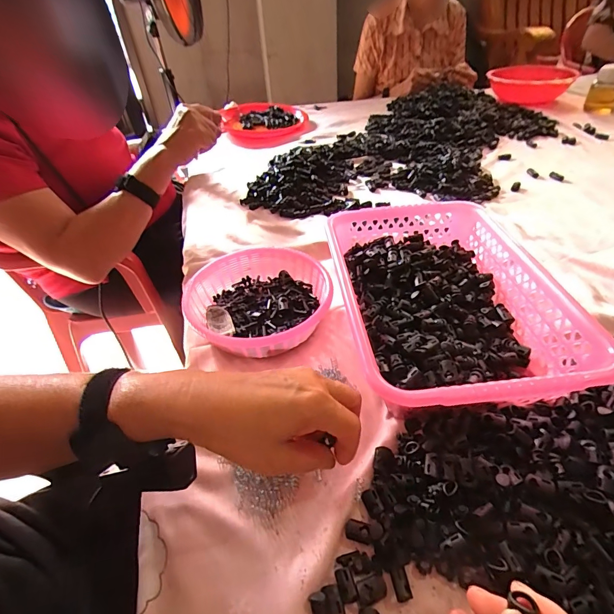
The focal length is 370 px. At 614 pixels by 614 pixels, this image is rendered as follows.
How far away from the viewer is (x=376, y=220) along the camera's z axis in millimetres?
509

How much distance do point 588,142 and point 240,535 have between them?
1064mm

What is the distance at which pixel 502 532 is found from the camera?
26.3cm

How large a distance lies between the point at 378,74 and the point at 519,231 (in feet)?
3.491

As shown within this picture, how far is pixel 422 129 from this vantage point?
89.7cm

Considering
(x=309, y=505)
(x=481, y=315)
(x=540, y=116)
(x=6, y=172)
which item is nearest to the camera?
(x=309, y=505)

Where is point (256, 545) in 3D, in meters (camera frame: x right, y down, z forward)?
(-0.038, 0.180, 0.282)

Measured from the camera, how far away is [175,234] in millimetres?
712

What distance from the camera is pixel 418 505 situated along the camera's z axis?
28.3 centimetres

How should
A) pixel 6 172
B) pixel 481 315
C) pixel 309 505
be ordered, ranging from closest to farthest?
pixel 309 505
pixel 481 315
pixel 6 172

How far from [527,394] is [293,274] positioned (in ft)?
1.005

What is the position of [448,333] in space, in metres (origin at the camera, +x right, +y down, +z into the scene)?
(0.153, 0.029, 0.398)

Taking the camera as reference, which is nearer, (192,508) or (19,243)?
(192,508)

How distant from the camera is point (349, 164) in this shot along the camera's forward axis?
794mm

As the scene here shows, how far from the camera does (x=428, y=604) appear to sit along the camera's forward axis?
25.0 centimetres

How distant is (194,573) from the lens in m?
0.273

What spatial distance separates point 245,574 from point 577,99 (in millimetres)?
1422

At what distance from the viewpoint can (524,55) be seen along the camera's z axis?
6.989 feet

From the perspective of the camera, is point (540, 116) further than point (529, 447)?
Yes

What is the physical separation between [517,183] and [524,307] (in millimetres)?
401

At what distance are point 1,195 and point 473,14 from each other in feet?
8.693

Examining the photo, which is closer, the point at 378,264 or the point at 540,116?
the point at 378,264

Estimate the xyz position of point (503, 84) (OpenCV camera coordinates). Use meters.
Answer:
(0.581, -0.656, 1.076)
